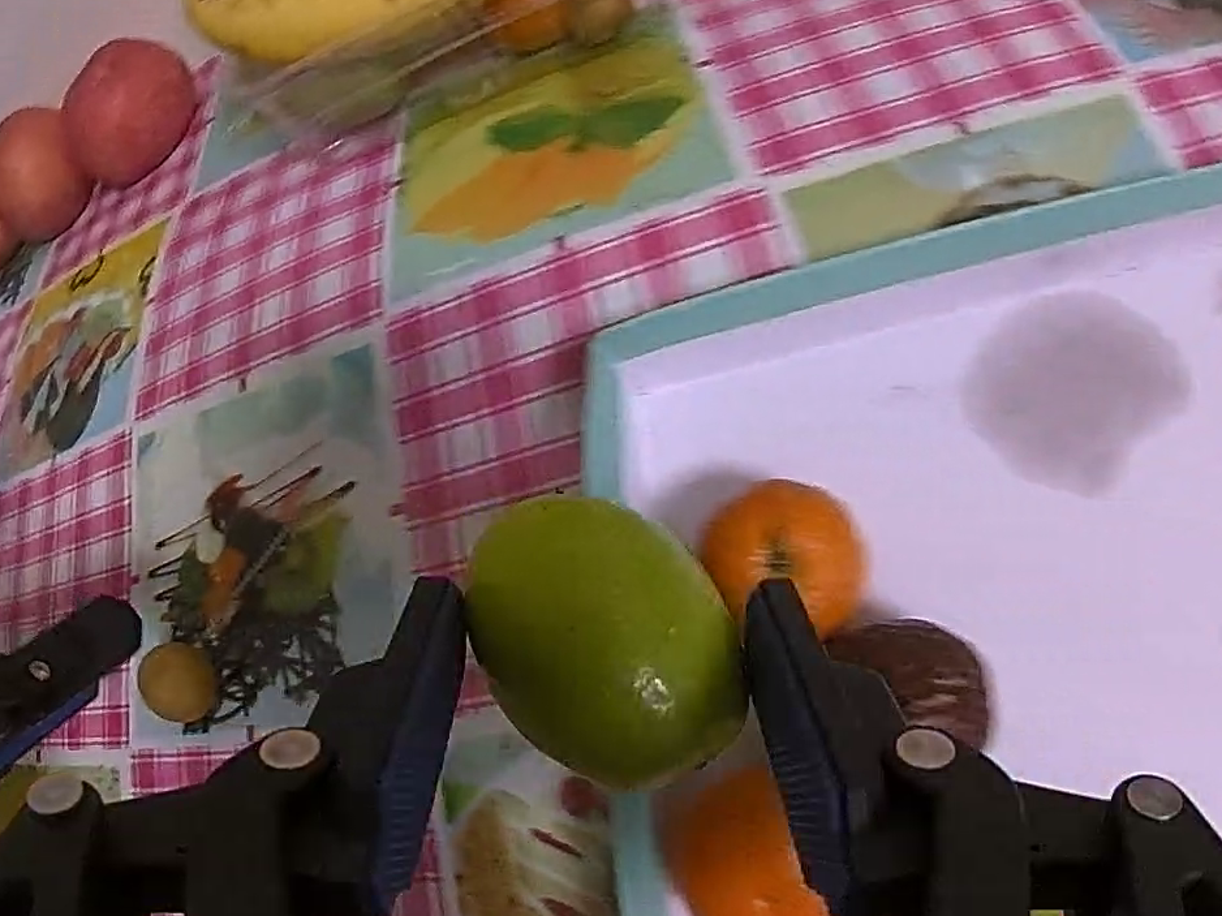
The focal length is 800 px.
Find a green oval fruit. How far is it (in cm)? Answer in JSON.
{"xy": [603, 636], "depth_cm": 10.6}
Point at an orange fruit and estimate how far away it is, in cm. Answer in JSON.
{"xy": [734, 865], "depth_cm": 12.4}
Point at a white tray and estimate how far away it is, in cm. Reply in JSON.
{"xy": [1139, 594], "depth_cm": 14.3}
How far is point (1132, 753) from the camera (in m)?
0.129
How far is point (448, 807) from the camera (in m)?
0.181
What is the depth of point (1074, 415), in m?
0.165
